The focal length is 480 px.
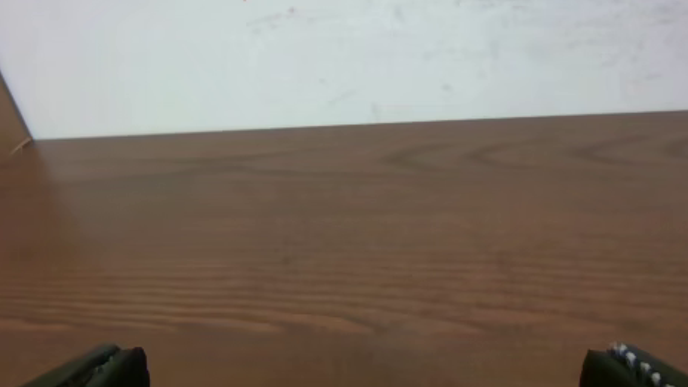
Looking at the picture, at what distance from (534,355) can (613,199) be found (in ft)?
0.667

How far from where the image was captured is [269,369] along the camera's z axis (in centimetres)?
30.5

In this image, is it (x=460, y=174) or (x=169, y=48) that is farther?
(x=169, y=48)

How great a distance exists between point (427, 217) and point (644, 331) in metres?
0.190

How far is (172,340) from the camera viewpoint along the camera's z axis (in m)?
0.337

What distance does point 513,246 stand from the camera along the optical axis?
0.380 meters

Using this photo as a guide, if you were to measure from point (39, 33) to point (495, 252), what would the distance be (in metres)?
0.609

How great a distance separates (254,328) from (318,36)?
1.207 ft

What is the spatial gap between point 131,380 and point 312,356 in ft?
0.767

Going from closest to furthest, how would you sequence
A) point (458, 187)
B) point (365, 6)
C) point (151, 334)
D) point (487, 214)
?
point (151, 334), point (487, 214), point (458, 187), point (365, 6)

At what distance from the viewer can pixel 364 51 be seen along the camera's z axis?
57.6 centimetres

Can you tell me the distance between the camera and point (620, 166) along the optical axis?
1.524ft

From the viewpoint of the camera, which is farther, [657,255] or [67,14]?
[67,14]

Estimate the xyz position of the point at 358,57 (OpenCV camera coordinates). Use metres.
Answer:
(0.018, -0.163, 0.580)

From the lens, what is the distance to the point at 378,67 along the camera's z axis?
582 mm

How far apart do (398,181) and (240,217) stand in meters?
0.158

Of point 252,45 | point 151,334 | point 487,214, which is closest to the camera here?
point 151,334

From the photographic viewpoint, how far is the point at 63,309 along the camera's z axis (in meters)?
0.378

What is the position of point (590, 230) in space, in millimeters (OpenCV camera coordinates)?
(204, 31, 386)

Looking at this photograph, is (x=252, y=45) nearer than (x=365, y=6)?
No

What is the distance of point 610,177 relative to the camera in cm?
45.1

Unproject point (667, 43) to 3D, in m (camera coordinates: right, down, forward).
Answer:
(0.364, -0.169, 0.522)

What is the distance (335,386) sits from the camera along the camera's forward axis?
0.288m
